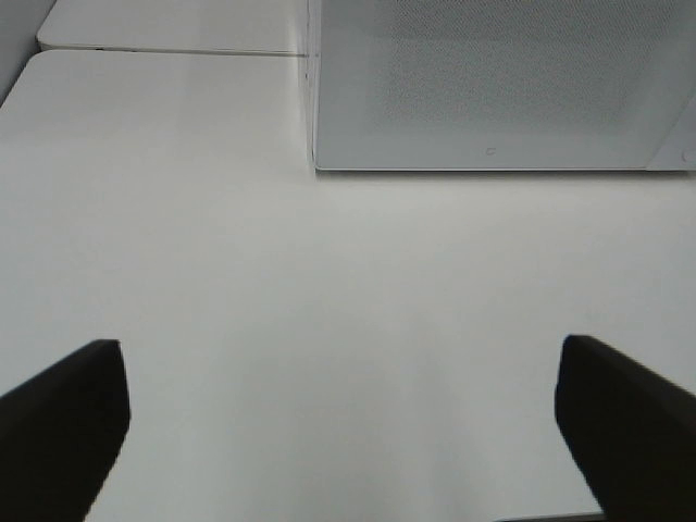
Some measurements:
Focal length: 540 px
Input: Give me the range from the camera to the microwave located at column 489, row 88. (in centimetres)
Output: Roughly 44.6 centimetres.
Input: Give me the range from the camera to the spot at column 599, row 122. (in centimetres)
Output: Roughly 47.9 centimetres.
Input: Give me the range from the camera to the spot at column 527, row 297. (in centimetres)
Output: Roughly 43.6 centimetres.
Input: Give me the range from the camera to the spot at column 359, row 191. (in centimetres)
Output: Roughly 51.0 centimetres.
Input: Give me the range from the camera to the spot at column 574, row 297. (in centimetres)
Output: Roughly 43.9 centimetres.
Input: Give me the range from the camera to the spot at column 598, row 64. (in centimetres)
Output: Roughly 43.3 centimetres.
